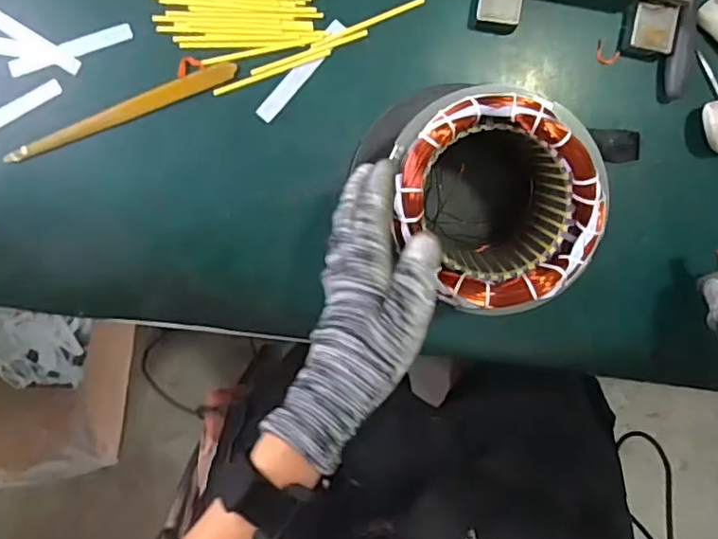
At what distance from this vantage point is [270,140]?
0.546 meters

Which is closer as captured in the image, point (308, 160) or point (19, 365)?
point (308, 160)

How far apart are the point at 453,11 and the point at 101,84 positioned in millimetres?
321

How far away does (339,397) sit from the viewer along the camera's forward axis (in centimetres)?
34.1

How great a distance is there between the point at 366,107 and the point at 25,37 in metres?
0.302

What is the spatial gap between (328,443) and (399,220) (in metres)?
0.139

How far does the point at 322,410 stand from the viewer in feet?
1.116

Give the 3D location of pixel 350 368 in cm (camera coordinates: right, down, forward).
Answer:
(-0.3, 5.4, 34.4)

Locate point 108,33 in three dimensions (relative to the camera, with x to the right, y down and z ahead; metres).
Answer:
(-0.220, -0.210, 0.541)

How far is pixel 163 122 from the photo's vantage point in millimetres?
548

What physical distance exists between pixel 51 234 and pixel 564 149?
0.453 meters

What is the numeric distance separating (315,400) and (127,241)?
304 millimetres

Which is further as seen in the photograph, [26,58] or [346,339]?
[26,58]

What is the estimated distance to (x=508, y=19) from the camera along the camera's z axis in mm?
485

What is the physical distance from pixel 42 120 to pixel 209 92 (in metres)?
0.150

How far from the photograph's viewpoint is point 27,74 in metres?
0.546

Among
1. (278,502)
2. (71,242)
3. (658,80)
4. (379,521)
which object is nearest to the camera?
(278,502)

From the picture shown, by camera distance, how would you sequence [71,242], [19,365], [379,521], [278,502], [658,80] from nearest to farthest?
[278,502] < [379,521] < [658,80] < [71,242] < [19,365]

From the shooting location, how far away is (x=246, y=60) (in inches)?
21.02

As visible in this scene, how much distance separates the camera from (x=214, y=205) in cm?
55.9

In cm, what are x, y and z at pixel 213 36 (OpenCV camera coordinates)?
(-12.8, -20.9, 53.4)

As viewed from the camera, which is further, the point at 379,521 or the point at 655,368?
the point at 655,368

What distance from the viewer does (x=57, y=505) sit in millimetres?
1299
